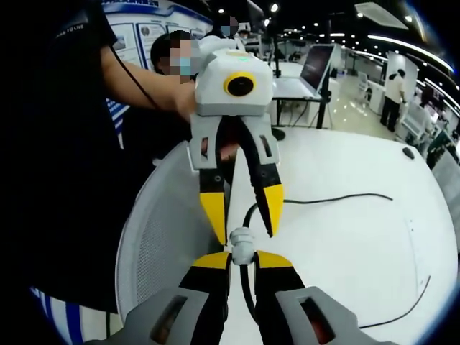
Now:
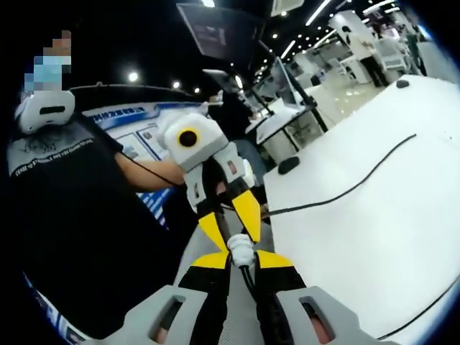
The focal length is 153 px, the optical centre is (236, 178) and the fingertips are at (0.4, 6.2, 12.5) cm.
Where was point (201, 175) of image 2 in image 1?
[216, 130]
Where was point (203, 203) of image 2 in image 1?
[211, 171]
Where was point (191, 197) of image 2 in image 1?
[195, 154]
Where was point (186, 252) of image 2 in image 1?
[142, 195]
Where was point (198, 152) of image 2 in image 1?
[233, 105]
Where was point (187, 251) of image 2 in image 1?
[144, 195]
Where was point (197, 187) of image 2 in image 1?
[206, 143]
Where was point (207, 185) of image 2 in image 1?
[218, 146]
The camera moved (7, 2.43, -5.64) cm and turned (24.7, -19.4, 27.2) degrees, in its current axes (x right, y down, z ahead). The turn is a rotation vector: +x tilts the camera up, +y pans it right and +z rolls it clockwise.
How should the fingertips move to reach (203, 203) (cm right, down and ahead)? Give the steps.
Match in image 1: (211, 171)
Lens distortion: small
Without the rotation = (211, 171) rotated by (-24.7, 19.4, -27.2) degrees = (279, 239)
Shift in x = 279 - 203 = 76 px
Pixels from centre = 279 - 236 = 43 px
Depth = (focal length × move right - pixels from centre × move ahead) / shift = (153 × 7 - 43 × (-5.64)) / 76 = (1071 - (-242.52)) / 76 = 1313.52 / 76 = 17.3 cm
Right of the camera = (x - centre x) × depth / focal length = (203 - 236) × 17.3 / 153 = -3.7 cm
Down from the camera = (y - centre y) × depth / focal length = (203 - 178) × 17.3 / 153 = 2.8 cm
Offset = (right, down, depth) - fingertips = (-3.7, 2.8, 17.3) - (0.4, 6.2, 12.5) = (-4.1, -3.4, 4.8) cm
Between the fingers? no
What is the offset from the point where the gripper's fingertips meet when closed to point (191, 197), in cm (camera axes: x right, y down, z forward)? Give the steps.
Match in image 1: (195, 154)
Lens distortion: small
Without the rotation = (195, 154) rotated by (-24.7, 19.4, -27.2) degrees = (256, 229)
Shift in x = 256 - 191 = 65 px
Pixels from centre = 256 - 236 = 20 px
Depth = (focal length × move right - pixels from centre × move ahead) / shift = (153 × 7 - 20 × (-5.64)) / 65 = (1071 - (-112.8)) / 65 = 1183.8 / 65 = 18.2 cm
Right of the camera ≈ -5.6 cm
Down from the camera ≈ 2.3 cm
Offset = (right, down, depth) - fingertips = (-5.6, 2.3, 18.2) - (0.4, 6.2, 12.5) = (-6.0, -3.9, 5.7) cm
Between the fingers? no
